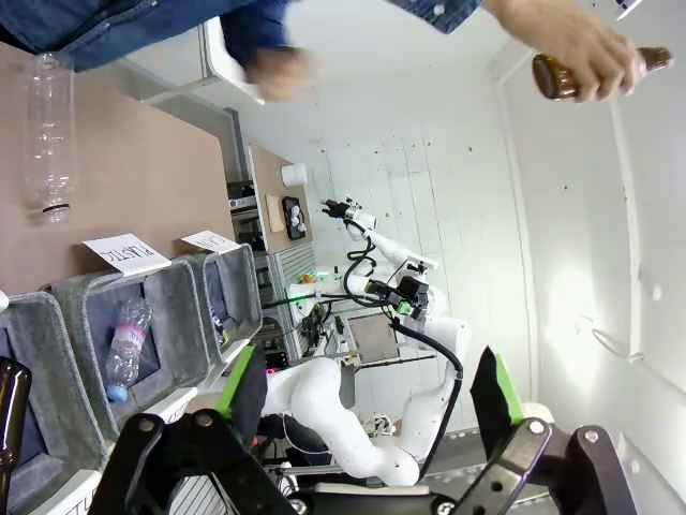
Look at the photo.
[request] Camera distance of point (621,196)? Roughly is fine.
[reply] 5 ft
[request] farther from camera: point (422,39) or point (399,201)?
[reply] point (399,201)
[request] Please tell me the depth of point (383,35) as seen from the camera. Roughly is fine.
[reply] 8 ft
[request] Which is at a greater distance from the camera, point (407,383) or point (668,140)?
[reply] point (407,383)
